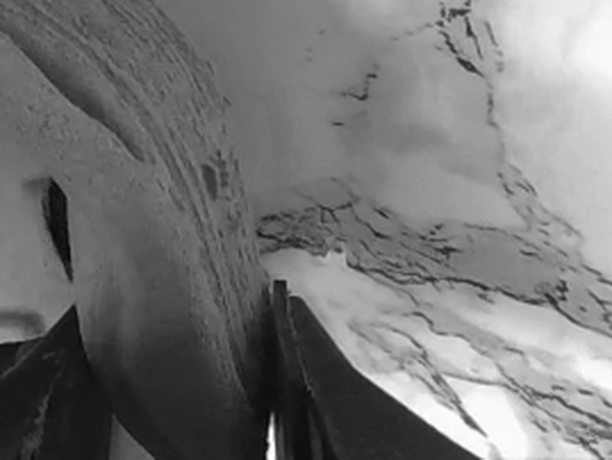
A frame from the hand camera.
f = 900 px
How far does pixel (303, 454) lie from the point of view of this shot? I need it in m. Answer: about 0.085 m
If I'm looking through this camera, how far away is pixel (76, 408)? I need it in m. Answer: about 0.104 m
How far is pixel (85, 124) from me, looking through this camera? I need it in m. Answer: about 0.101 m
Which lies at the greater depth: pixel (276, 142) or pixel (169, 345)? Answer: pixel (276, 142)
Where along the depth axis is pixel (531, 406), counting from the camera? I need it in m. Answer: about 0.177 m
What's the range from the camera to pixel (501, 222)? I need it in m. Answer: about 0.160 m
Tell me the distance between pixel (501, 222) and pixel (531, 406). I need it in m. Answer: about 0.040 m
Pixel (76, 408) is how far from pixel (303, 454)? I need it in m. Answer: about 0.033 m
